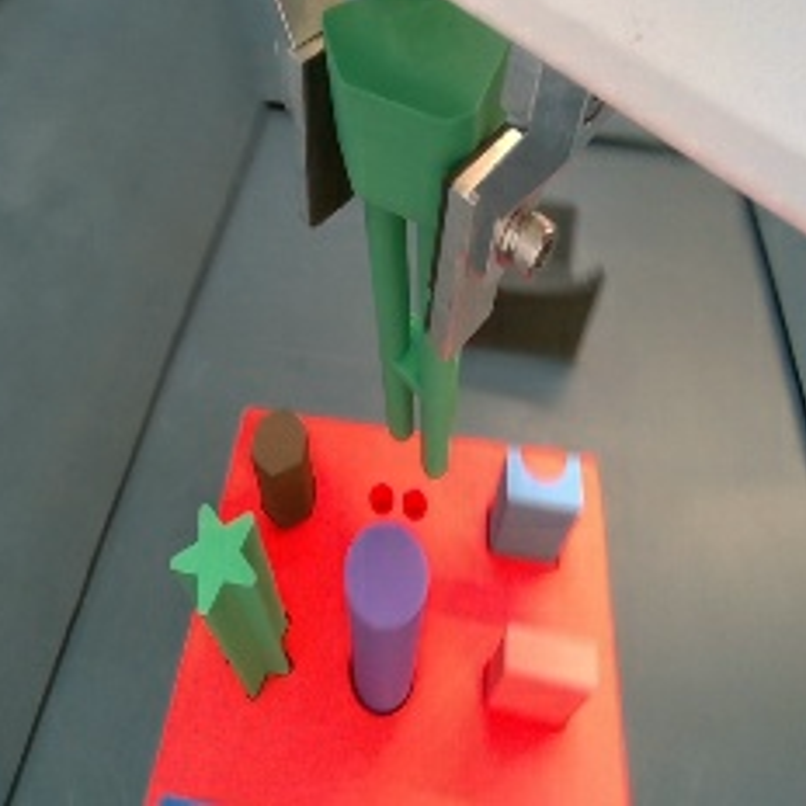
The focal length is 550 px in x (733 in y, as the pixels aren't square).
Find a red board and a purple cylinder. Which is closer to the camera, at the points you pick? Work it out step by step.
Red board: at (307, 738), depth ≈ 27.4 cm
Purple cylinder: at (387, 571), depth ≈ 21.0 cm
Compare the depths: 21.0 < 27.4
Closer: purple cylinder
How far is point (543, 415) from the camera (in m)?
0.416
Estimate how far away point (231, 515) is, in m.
0.333
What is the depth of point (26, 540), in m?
0.340
